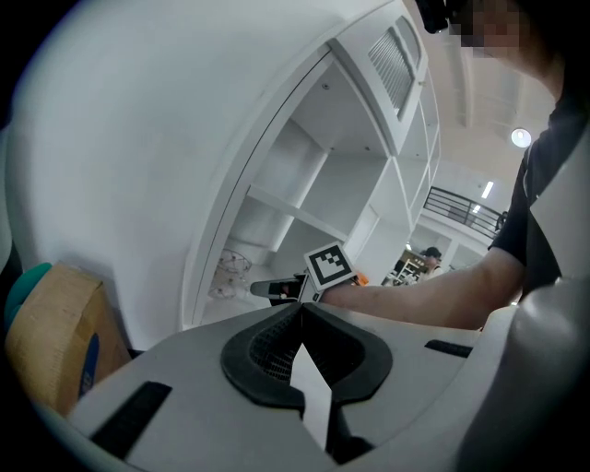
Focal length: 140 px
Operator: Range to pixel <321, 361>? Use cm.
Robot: 7.7
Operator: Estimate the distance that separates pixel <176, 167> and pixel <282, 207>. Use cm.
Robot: 30.6
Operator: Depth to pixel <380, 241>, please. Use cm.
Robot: 88.5
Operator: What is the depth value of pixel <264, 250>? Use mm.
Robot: 488
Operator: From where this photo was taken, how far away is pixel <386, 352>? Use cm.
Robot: 4.1
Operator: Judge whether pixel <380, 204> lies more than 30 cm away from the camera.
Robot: yes
